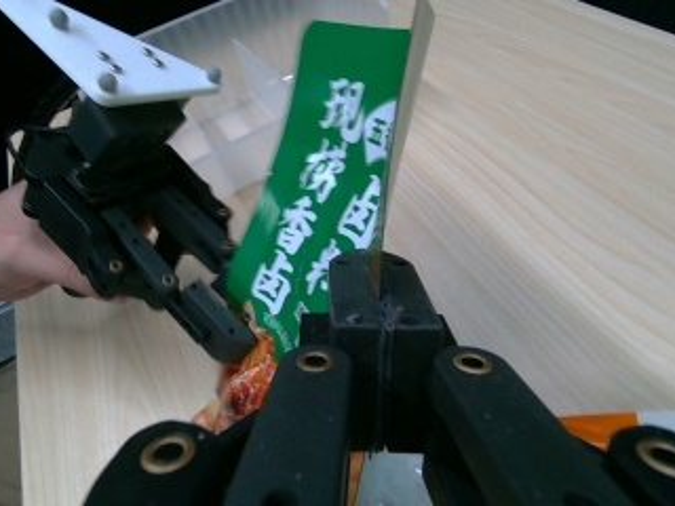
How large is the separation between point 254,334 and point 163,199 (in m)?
0.09

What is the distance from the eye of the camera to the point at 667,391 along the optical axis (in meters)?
0.23

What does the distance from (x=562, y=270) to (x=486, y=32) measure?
0.31m

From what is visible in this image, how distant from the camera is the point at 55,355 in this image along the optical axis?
0.995 feet

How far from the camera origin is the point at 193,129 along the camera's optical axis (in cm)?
44.9

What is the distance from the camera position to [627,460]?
54mm

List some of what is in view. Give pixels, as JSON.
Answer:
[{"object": "green snack bag", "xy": [328, 180]}]

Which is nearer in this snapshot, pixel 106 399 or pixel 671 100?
pixel 106 399

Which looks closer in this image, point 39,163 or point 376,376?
point 376,376

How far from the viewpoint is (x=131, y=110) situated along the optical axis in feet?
0.65

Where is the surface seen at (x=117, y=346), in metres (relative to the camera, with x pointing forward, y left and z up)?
(0.301, 0.148, -0.063)

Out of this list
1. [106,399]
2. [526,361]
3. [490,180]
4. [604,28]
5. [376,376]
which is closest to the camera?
[376,376]

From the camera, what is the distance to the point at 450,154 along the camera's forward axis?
368 mm

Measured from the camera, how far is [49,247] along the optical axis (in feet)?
0.77

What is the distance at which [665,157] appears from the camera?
33.1 centimetres

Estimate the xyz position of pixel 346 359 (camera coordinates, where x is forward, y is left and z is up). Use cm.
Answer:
(7.1, -0.1, -1.7)

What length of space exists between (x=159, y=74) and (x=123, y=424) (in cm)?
19.8

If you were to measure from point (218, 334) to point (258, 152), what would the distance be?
0.19m
